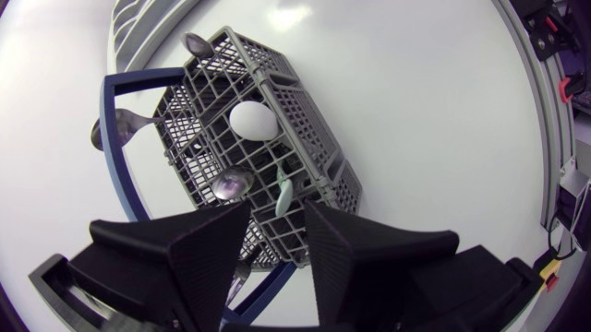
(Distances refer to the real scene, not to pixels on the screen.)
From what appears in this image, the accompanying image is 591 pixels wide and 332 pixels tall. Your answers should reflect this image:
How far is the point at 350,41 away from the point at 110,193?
0.66m

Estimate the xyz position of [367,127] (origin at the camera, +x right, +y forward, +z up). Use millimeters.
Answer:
(97, 239, 27)

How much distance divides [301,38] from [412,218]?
0.925ft

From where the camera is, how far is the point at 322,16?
0.739 feet

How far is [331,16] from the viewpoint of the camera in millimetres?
221

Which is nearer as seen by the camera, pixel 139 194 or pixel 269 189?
pixel 269 189

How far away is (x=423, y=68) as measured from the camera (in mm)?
195

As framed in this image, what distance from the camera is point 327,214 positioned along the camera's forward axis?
0.08m

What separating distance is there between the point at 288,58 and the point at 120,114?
0.707ft

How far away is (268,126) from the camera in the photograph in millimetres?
143

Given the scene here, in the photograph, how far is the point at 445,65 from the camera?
0.18 metres

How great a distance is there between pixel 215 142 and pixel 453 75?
0.28 meters

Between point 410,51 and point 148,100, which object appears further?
point 148,100

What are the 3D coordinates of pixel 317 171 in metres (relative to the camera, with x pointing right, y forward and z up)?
(0.022, 0.150, -0.016)

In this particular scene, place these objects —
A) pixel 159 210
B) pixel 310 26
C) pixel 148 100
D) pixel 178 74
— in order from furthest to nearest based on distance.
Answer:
1. pixel 159 210
2. pixel 148 100
3. pixel 310 26
4. pixel 178 74

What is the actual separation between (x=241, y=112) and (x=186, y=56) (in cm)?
28.7

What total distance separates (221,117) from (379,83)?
18.0 cm

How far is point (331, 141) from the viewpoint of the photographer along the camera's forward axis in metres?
0.23

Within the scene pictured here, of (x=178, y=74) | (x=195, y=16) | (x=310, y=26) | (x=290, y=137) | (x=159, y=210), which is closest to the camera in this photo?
(x=290, y=137)

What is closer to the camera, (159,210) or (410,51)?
(410,51)

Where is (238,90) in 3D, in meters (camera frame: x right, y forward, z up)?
(-0.039, 0.162, 0.048)

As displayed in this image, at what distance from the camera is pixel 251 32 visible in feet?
0.88

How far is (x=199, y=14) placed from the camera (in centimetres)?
29.3
